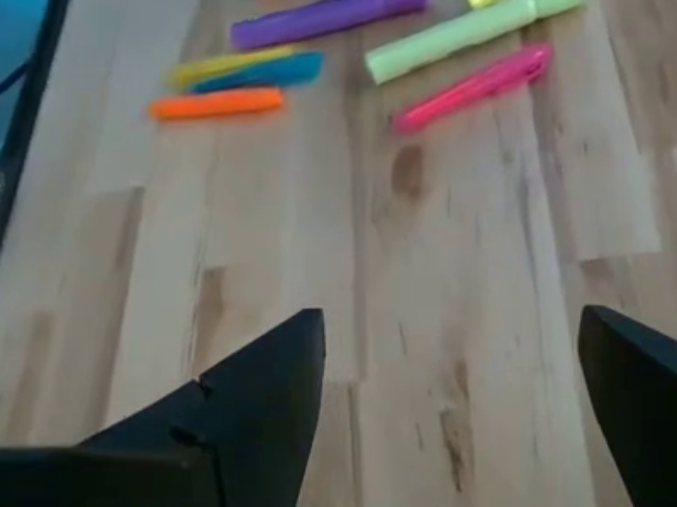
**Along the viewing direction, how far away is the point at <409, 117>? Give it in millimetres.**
278 millimetres

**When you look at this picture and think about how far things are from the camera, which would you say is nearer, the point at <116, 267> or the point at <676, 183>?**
the point at <676, 183>

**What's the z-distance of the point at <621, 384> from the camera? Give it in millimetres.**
84 millimetres

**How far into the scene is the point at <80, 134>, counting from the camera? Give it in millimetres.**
367 millimetres

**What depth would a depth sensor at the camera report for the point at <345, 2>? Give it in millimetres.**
313 millimetres

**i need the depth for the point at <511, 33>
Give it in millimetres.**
283 millimetres

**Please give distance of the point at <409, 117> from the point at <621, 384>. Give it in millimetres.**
214 millimetres

